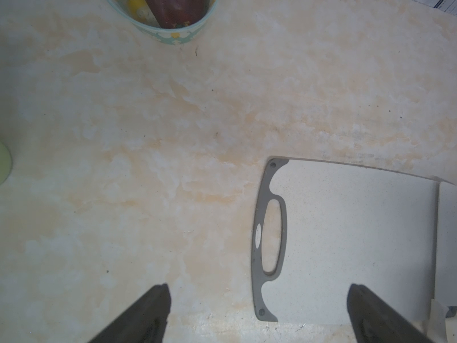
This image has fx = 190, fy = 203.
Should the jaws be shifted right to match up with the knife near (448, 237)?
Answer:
yes
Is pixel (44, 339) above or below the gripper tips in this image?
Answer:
below
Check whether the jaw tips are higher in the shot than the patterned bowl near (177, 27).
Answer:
no
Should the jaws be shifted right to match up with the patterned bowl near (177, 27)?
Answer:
no
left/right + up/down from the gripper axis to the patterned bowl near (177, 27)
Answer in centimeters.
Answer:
left by 8 cm, then up by 13 cm
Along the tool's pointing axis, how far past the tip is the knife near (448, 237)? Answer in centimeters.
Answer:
17 cm
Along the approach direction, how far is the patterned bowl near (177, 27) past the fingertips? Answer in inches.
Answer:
8 in
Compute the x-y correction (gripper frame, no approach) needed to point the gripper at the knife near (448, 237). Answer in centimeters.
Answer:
right by 32 cm, then down by 13 cm
